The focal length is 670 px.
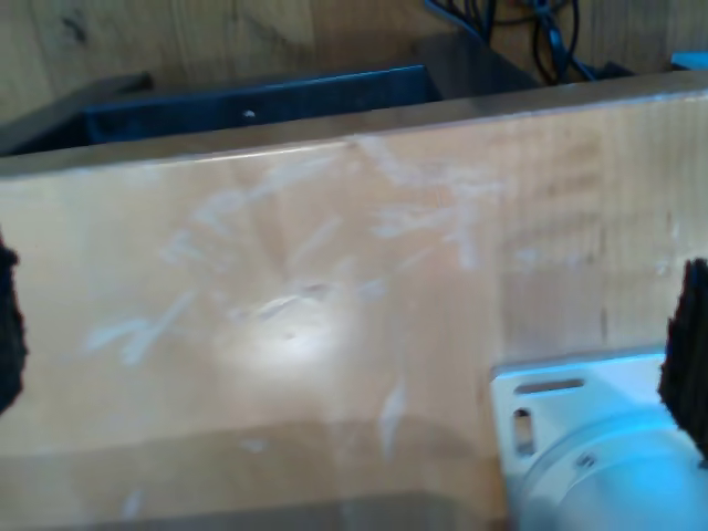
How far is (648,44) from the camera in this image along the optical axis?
0.931 metres

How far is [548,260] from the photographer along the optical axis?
276 millimetres

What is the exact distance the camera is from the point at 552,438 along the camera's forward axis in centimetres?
30.6

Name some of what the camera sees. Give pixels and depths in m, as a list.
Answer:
- white base bracket [559, 405]: 0.299 m

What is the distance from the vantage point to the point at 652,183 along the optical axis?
0.262 metres

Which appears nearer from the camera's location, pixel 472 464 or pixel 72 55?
pixel 472 464

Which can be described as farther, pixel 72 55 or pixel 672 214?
pixel 72 55

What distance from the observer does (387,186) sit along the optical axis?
0.871ft

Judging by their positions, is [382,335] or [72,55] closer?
[382,335]

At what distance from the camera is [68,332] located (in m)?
0.295

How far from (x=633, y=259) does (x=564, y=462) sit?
0.098 meters

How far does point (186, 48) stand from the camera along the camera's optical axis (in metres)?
0.985

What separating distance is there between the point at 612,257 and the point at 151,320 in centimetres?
19.5

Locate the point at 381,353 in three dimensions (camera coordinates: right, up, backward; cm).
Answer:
(0.8, -4.0, -29.6)

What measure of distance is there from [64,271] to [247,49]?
0.770 m

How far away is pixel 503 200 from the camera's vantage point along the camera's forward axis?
0.266m

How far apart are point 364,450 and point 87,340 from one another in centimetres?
13.4

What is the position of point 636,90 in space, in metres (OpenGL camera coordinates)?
(0.106, 0.067, -0.261)
